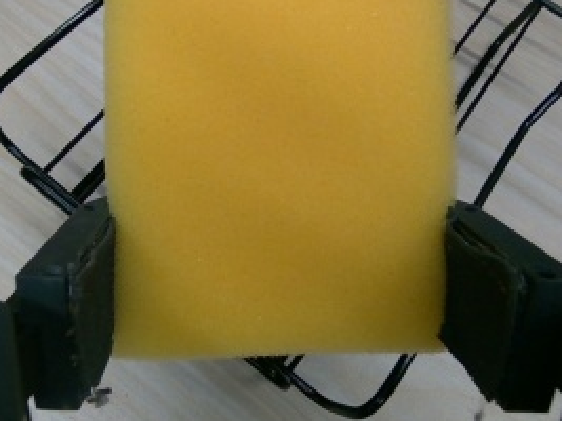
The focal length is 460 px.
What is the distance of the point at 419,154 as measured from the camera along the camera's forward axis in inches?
3.59

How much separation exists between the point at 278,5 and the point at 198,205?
0.135 feet

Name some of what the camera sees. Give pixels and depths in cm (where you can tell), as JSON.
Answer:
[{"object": "sponge", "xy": [278, 142], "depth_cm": 8.8}, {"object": "rack", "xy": [525, 110]}]

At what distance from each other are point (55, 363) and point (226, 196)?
0.041m

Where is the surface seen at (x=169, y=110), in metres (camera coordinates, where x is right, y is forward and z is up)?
(-0.021, 0.086, 0.019)

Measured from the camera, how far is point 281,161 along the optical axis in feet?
0.290

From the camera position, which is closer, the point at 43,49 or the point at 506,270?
the point at 506,270

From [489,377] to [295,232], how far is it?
0.133 feet

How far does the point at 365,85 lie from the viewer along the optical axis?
0.089 meters

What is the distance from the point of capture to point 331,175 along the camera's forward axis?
0.090m

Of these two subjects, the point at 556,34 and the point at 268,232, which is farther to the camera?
the point at 556,34

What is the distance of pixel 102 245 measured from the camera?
79 millimetres

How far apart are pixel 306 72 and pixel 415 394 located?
0.461 ft

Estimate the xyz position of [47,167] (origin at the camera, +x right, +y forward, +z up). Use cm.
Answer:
(-9.7, 18.1, 1.8)

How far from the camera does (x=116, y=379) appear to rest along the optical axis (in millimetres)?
165

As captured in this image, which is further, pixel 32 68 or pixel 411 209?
pixel 32 68

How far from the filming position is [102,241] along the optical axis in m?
0.080

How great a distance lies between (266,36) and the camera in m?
0.086
